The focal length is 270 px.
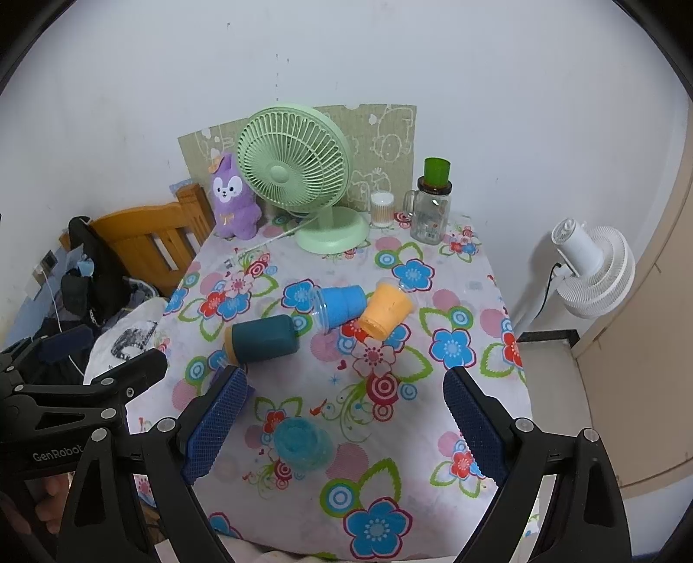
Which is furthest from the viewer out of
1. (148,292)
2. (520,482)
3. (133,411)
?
(148,292)

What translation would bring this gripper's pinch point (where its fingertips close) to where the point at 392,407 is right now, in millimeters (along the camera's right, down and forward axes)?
(67, 122, 224)

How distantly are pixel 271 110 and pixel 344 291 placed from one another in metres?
0.31

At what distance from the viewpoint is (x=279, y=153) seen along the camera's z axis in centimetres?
36.6

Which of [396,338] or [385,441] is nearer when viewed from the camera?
[385,441]

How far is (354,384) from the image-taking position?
38.2cm

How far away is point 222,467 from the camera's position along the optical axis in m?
0.30

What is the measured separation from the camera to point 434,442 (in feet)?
1.02

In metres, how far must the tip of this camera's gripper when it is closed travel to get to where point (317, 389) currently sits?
0.27

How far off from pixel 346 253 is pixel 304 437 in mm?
398

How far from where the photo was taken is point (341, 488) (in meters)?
0.28

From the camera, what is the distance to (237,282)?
54.3 cm

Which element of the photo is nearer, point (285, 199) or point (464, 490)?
point (464, 490)

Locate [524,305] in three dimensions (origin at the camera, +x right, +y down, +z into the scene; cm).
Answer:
(73.3, 3.7, 90.8)

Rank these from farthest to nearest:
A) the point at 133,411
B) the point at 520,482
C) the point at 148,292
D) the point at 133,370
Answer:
the point at 148,292, the point at 133,411, the point at 133,370, the point at 520,482

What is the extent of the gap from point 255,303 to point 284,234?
208 mm

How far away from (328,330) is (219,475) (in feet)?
0.94

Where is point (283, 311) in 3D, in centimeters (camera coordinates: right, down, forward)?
(-11.1, 2.8, 48.3)

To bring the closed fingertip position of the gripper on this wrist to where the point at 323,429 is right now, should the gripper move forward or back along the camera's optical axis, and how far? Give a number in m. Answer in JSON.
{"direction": "forward", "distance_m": 0.211}

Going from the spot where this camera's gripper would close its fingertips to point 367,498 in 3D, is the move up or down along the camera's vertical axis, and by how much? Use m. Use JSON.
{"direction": "down", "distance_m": 0.223}

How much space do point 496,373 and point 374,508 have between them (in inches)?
10.78

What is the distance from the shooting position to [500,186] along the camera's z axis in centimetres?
57.4

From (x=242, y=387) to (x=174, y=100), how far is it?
0.73 metres

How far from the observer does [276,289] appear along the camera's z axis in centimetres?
52.1

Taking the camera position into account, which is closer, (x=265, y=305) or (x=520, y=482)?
(x=520, y=482)

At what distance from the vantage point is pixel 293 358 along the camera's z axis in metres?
0.42

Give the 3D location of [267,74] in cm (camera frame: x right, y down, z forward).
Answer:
(-16.9, -48.5, 41.3)
